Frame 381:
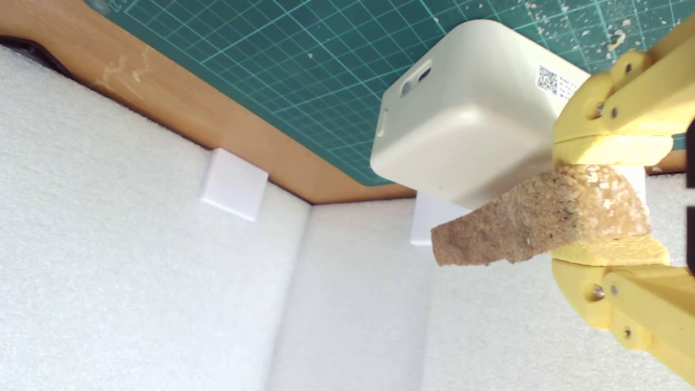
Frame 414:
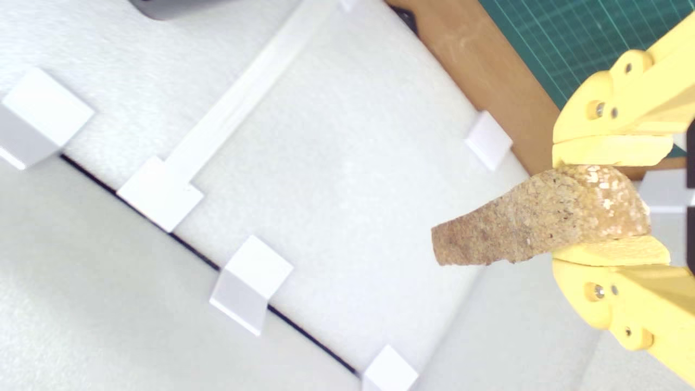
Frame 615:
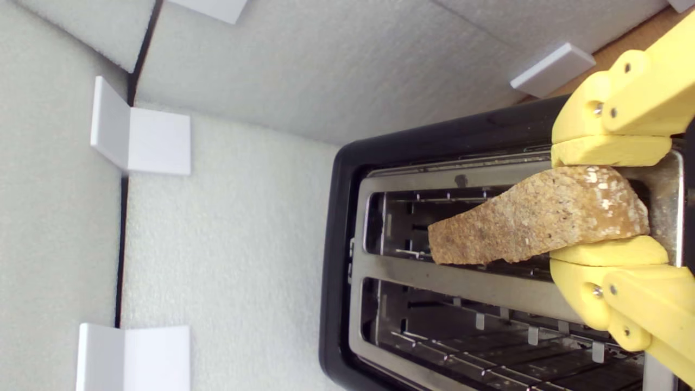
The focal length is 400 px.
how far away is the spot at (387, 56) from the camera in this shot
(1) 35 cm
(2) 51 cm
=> 1
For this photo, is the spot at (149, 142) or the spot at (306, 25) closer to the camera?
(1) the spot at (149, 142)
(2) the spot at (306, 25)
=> 2
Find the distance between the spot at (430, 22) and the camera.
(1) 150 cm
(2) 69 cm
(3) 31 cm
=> 3
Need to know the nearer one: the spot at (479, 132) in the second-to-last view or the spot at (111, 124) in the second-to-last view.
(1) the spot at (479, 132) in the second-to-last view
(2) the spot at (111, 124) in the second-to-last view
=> 2
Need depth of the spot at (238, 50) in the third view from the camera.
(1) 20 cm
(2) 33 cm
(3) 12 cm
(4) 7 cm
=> 2
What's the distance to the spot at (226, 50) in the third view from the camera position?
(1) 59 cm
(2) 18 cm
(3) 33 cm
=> 3
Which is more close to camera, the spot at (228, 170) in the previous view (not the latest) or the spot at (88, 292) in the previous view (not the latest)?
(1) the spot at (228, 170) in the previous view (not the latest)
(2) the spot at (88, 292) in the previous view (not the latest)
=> 2
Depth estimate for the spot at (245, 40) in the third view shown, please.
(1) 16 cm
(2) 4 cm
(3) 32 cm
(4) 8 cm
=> 3
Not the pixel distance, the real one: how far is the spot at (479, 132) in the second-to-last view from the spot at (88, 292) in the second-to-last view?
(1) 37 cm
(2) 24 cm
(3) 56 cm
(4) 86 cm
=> 3
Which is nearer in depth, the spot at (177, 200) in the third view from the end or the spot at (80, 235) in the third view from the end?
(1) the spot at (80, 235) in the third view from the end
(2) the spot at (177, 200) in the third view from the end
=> 1
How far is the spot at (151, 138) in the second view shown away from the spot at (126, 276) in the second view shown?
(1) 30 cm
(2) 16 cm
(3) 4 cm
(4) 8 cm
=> 2
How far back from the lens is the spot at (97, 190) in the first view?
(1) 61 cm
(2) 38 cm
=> 2
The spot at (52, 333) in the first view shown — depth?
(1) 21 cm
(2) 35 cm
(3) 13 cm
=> 2
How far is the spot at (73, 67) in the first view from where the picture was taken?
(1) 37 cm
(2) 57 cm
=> 1
